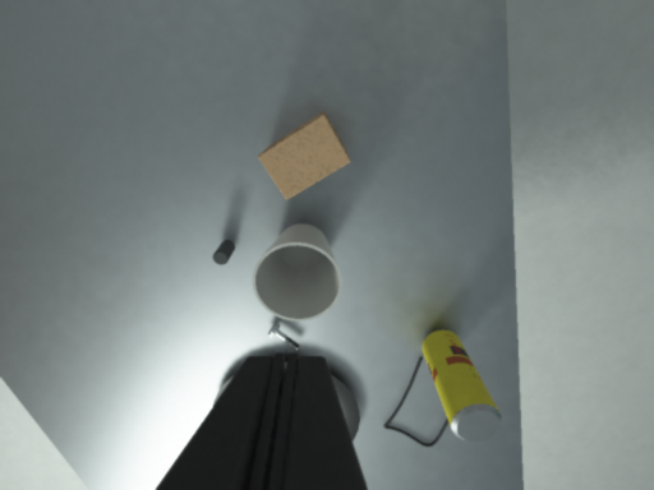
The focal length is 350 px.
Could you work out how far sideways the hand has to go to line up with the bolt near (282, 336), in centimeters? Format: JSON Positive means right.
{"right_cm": -5.1}
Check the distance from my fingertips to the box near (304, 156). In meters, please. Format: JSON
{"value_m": 0.255}
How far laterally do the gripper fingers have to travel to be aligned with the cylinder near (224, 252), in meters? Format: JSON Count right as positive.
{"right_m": -0.108}
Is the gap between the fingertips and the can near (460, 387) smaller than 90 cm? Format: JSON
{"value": true}
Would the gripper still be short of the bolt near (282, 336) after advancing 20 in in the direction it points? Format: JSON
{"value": false}
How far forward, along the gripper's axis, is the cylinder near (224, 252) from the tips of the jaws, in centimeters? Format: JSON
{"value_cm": 29.4}
